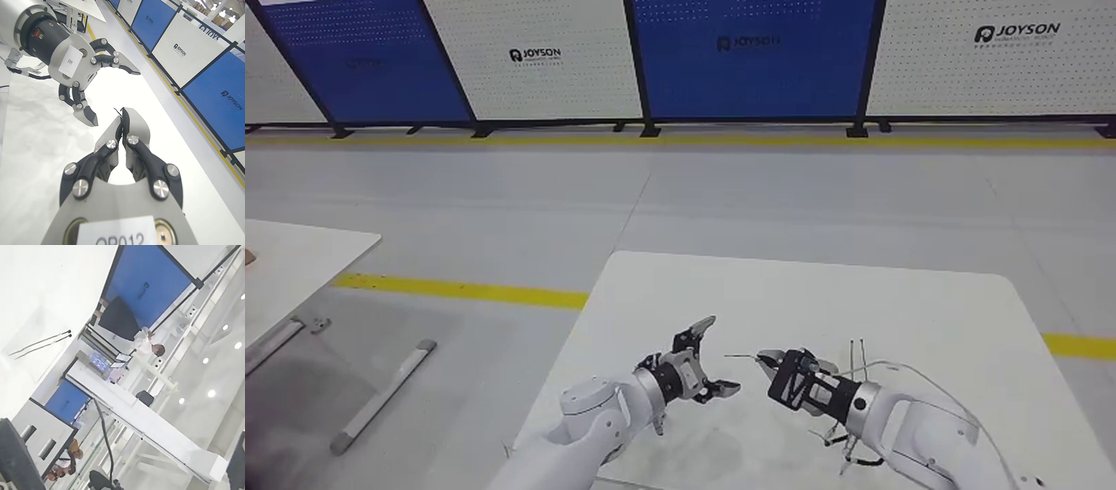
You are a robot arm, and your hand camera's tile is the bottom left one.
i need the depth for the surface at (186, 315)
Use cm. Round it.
Roughly 504 cm
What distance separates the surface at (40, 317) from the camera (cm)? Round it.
Roughly 40 cm
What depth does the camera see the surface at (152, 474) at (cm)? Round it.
Roughly 366 cm
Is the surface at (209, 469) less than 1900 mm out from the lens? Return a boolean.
False
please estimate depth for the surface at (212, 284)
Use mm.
Roughly 5259 mm
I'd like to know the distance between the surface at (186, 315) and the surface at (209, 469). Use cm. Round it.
Roughly 336 cm
